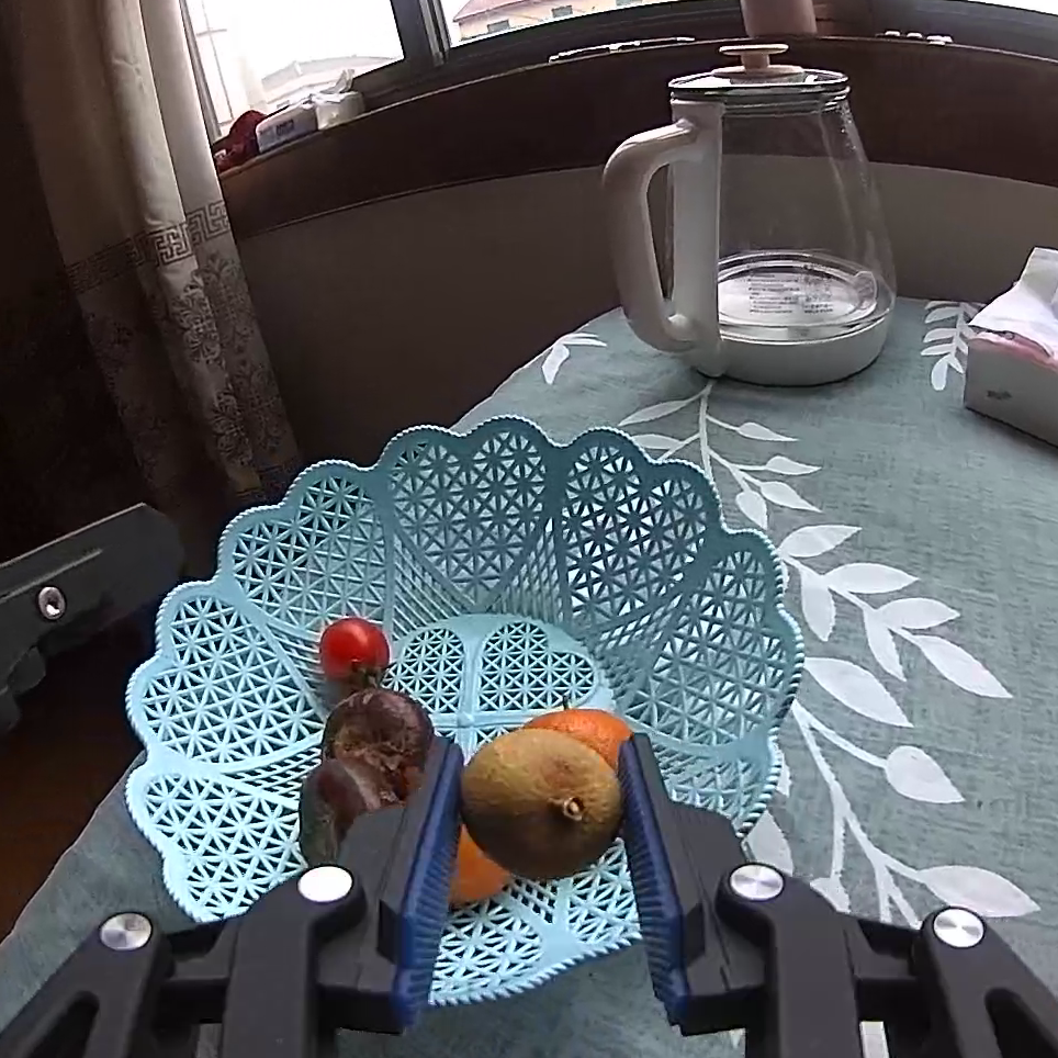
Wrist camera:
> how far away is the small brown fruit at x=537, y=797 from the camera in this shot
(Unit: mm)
Approximately 105 millimeters.
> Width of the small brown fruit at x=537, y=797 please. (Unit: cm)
Probably around 2.7 centimeters.
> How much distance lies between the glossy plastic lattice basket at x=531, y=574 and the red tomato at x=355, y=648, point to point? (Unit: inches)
3.1 inches or so.
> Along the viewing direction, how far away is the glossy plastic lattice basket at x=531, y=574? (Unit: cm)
Approximately 27.5 centimeters.
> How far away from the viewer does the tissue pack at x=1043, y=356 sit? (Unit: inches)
The tissue pack at x=1043, y=356 sits about 10.8 inches away.
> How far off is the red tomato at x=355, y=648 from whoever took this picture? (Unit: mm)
Depth: 241 millimeters.
